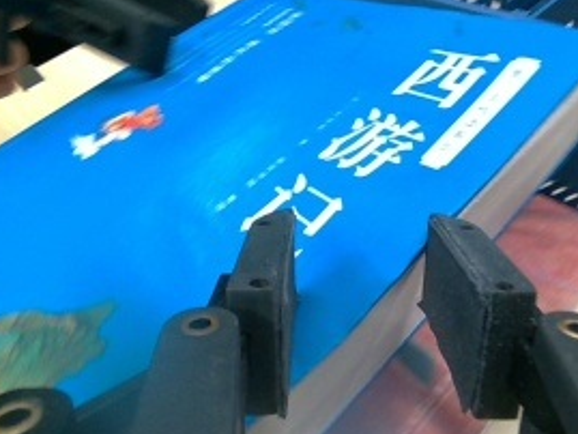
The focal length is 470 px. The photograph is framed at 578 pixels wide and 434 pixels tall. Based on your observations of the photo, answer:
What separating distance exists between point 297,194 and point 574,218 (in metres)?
0.089

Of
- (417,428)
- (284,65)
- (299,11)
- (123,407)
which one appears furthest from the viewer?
(299,11)

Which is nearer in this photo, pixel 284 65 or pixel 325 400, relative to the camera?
pixel 325 400

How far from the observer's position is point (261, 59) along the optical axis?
20.2 cm

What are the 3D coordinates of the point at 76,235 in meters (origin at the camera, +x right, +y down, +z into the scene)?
(-0.062, 0.005, 0.141)

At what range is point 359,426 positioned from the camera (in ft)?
0.395

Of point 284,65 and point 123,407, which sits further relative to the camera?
point 284,65

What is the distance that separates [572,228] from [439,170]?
2.38 inches

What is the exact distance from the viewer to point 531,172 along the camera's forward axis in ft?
0.433

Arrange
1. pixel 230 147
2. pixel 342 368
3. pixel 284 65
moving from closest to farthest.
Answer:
pixel 342 368, pixel 230 147, pixel 284 65

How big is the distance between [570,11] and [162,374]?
22.9cm

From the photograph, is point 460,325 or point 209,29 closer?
point 460,325

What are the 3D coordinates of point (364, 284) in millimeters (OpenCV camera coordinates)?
(15, 14, 94)

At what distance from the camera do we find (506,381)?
0.228 ft

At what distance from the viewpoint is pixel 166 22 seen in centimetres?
18.8

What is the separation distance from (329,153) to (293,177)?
0.013 metres

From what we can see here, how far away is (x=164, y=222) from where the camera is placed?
0.441 feet

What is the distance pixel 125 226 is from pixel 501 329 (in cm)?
10.7

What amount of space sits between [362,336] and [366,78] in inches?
4.10

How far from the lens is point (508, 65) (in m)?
0.143

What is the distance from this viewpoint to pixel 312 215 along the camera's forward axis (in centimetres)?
11.6

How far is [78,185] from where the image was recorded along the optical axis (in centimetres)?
16.6

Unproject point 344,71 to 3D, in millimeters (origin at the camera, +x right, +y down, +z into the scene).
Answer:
(21, -54, 172)
